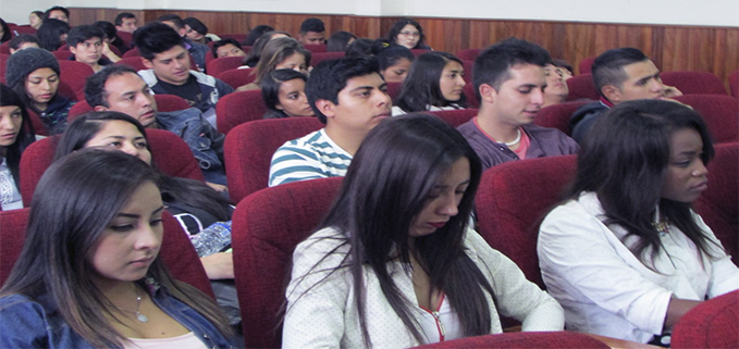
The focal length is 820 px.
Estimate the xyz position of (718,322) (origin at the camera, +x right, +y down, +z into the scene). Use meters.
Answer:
(0.39, 0.17, 0.92)

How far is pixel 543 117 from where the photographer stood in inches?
113

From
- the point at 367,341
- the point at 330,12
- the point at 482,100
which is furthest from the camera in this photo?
the point at 330,12

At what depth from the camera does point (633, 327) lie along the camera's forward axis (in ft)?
5.35

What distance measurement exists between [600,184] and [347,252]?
62 centimetres

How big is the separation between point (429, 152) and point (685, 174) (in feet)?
2.21

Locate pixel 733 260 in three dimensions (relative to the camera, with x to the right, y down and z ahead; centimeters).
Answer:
(90, 21, 204)

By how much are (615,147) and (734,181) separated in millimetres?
629

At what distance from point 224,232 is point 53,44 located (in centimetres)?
543

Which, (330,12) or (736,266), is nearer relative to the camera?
(736,266)

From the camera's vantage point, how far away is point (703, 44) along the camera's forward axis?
5.99 meters

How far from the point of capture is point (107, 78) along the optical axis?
3.00 meters

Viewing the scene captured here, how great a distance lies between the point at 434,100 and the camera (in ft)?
11.6

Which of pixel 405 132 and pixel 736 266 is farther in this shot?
pixel 736 266

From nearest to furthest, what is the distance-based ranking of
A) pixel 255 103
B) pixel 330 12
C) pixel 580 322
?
pixel 580 322 < pixel 255 103 < pixel 330 12

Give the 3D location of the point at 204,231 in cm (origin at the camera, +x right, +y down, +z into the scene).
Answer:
(-39, 13, 195)

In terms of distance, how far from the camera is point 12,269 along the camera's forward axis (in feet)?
4.16

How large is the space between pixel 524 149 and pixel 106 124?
1.24 metres

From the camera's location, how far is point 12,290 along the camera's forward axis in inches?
45.9

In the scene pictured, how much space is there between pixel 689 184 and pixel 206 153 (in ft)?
5.98

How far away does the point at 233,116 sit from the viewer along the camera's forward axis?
3223mm

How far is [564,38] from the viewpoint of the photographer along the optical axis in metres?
6.93

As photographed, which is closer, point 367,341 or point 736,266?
point 367,341
